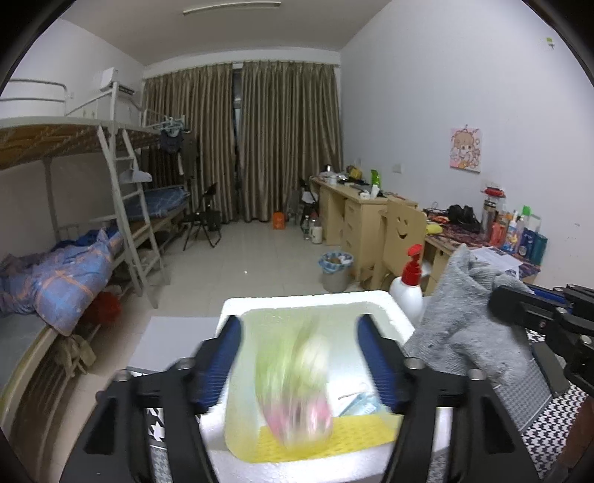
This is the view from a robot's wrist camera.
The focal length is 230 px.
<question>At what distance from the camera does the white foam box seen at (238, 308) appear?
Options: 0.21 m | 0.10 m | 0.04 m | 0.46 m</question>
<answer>0.21 m</answer>
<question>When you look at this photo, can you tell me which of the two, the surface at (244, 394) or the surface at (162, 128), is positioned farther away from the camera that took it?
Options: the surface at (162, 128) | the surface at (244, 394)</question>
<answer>the surface at (162, 128)</answer>
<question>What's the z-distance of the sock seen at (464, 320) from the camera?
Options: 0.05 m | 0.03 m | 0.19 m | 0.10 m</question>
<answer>0.10 m</answer>
